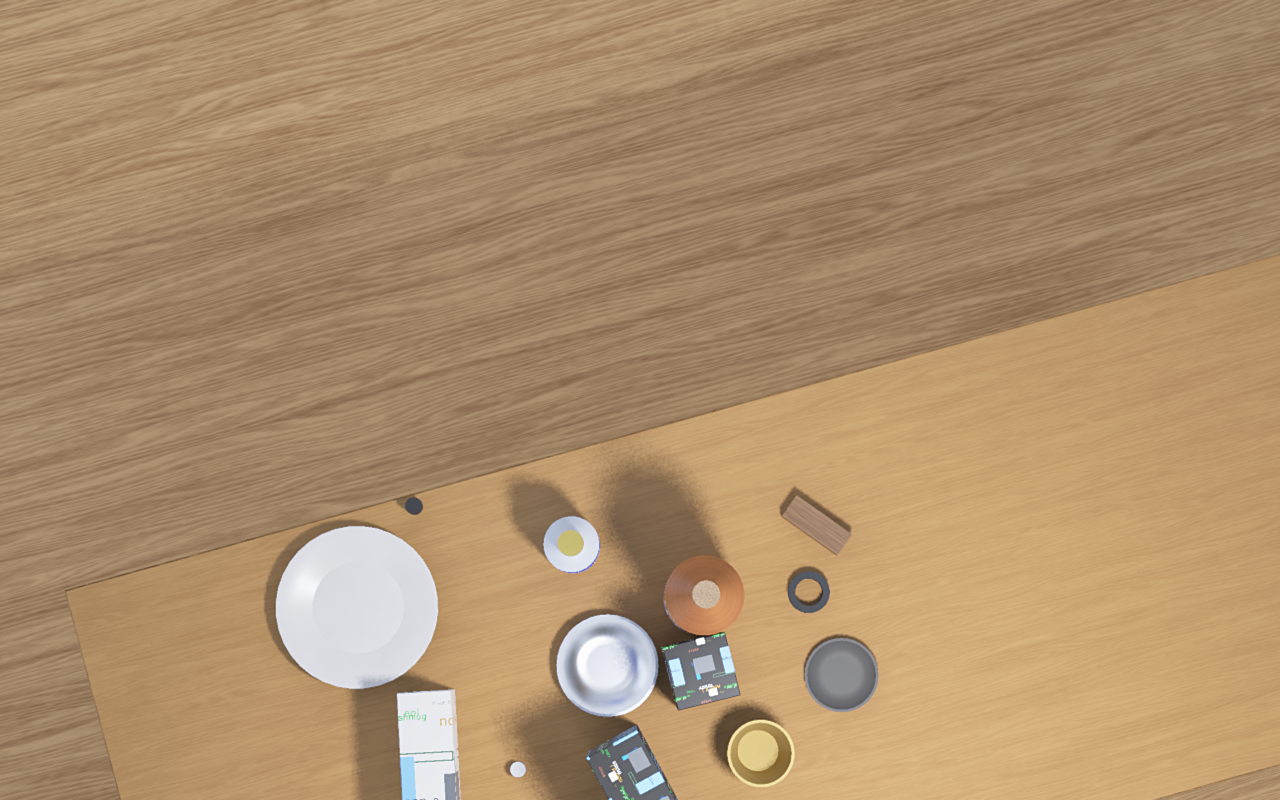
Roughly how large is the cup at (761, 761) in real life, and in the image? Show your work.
Physical size ≈ 8.0 cm
Opposite edges: (761, 720), (761, 786)
Size in the image = 786 - 720 = 66 px
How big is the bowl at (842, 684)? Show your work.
Physical size ≈ 8.5 cm
Opposite edges: (842, 638), (842, 711)
Size in the image = 711 - 638 = 73 px
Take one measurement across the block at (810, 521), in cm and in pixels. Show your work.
Physical size ≈ 7.7 cm
Opposite edges: (789, 506), (843, 544)
Size in the image = √((843 - 789)² + (544 - 506)²) = 66 px
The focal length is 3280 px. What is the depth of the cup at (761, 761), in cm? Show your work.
Distance = focal length · physical size / size in the image = 3280 · 8.0 / 66 = 397.6 cm
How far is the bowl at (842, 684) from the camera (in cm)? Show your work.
Distance = focal length · physical size / size in the image = 3280 · 8.5 / 73 = 381.9 cm
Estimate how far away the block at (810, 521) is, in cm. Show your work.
Distance = focal length · physical size / size in the image = 3280 · 7.7 / 66 = 382.7 cm
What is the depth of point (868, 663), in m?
3.837
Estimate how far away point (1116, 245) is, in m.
4.834
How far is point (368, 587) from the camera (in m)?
3.849
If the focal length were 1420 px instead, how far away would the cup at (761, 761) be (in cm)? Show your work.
Distance = focal length · physical size / size in the image = 1420 · 8.0 / 66 = 172.1 cm
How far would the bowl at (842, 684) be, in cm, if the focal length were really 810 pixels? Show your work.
Distance = focal length · physical size / size in the image = 810 · 8.5 / 73 = 94.3 cm
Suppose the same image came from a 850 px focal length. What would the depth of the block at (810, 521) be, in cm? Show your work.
Distance = focal length · physical size / size in the image = 850 · 7.7 / 66 = 99.2 cm
